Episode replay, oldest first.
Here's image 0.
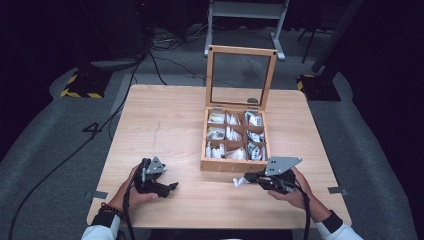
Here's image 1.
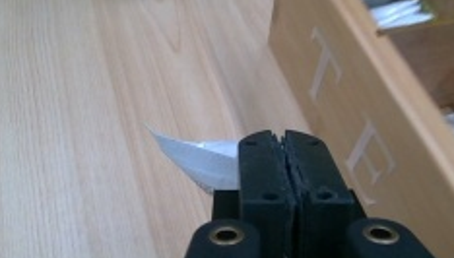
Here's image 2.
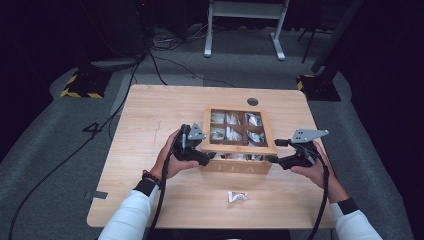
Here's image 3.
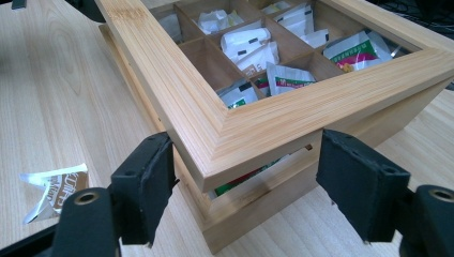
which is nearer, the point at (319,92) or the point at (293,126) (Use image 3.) the point at (293,126)
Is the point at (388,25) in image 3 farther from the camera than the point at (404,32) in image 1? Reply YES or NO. YES
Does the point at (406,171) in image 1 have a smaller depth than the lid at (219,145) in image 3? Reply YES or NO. NO
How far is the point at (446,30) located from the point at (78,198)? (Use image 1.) about 0.181m
